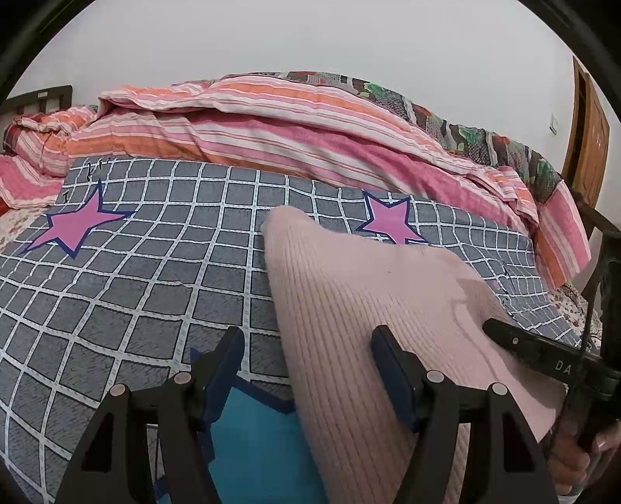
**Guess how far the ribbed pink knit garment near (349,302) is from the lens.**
Roughly 0.148 m from the viewpoint.

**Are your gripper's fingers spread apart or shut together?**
The gripper is open, with its fingers spread apart.

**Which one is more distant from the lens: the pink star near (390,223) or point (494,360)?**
The pink star near (390,223) is the more distant one.

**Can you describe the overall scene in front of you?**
You are looking across a bed covered with a grey checked fabric decorated with stars, with striped pink and orange bedding heaped behind it. A pale pink ribbed knit item is in the foreground by black gripper fingers, and a hand is visible at the lower right. Behind the bed are a plain light wall and a brown wooden door or panel.

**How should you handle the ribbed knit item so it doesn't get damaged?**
Grip gently and avoid snagging it.

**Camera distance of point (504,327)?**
Looks like 0.139 m.

